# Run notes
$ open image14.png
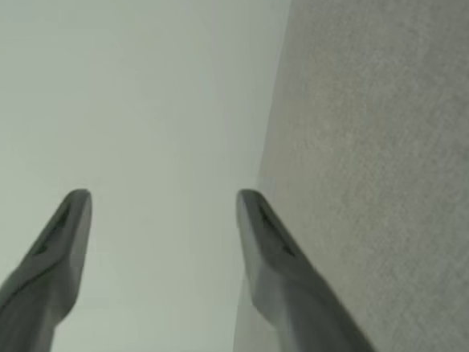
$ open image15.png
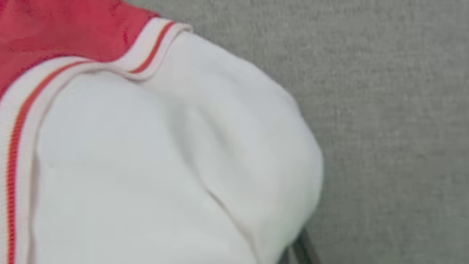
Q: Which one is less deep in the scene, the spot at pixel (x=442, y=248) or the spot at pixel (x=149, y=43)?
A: spot at pixel (x=442, y=248)
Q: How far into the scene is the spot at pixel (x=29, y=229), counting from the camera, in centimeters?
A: 14
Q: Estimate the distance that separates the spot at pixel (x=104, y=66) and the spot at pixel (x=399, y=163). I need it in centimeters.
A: 12
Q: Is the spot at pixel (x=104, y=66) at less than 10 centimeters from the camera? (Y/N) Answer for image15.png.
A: N
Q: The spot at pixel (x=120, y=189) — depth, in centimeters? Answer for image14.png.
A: 72
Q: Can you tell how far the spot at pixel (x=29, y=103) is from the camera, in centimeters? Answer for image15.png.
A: 16
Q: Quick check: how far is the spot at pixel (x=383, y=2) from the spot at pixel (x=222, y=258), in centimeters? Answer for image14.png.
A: 72
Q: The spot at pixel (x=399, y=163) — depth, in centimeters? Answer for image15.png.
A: 16
